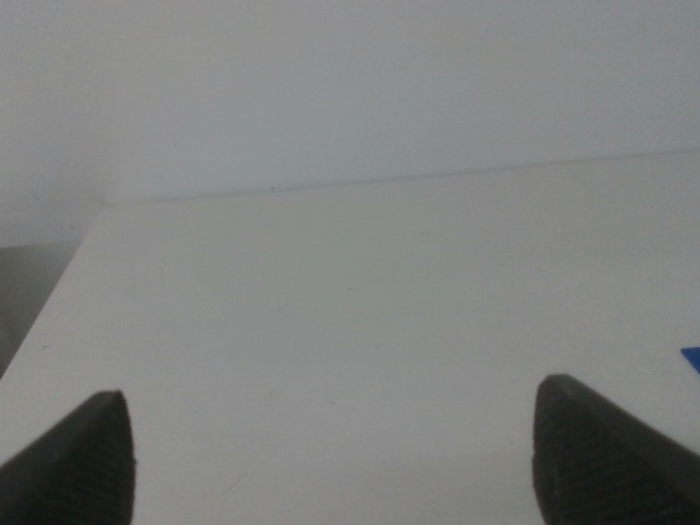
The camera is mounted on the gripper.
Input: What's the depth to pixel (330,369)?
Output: Roughly 38.9 cm.
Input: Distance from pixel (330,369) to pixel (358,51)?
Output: Roughly 30.6 cm.
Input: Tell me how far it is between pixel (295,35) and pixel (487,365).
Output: Roughly 33.3 cm.
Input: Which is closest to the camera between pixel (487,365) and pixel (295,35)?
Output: Pixel (487,365).
